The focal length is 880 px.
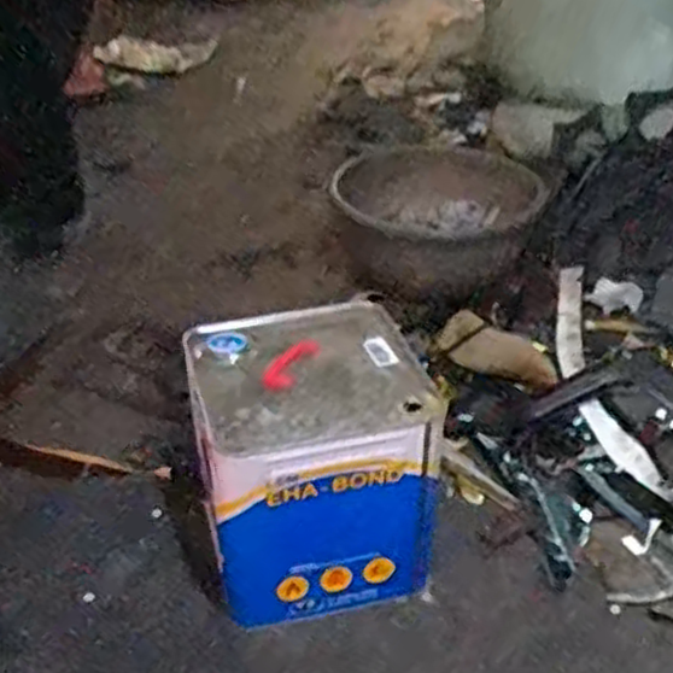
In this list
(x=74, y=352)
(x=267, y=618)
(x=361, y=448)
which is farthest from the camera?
(x=74, y=352)

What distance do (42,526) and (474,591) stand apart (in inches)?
21.44

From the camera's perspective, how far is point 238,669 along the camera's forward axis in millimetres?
894

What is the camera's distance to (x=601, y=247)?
1615 mm

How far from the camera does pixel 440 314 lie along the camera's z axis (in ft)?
4.837

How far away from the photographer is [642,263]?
5.182 feet

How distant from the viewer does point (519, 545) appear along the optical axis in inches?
40.55

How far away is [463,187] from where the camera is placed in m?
1.698

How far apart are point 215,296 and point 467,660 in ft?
2.872

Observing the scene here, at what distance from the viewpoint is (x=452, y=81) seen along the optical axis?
246.4cm

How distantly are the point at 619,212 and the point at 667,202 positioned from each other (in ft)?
0.299

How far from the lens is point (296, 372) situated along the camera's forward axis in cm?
92.1

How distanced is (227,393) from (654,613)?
535mm

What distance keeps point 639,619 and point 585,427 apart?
33.2cm

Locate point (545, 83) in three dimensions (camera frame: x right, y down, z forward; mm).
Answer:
(419, -498, 1859)

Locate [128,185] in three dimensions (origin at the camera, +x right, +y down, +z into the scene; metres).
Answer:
(-0.374, -0.265, 1.608)

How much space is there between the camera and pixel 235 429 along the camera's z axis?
831 mm

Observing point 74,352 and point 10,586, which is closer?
point 10,586

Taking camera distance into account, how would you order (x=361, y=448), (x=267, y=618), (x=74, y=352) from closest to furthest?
(x=361, y=448) < (x=267, y=618) < (x=74, y=352)

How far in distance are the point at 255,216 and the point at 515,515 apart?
0.787m

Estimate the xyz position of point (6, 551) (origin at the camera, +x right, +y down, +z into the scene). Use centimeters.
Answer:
(-40.5, 26.4, 103.8)
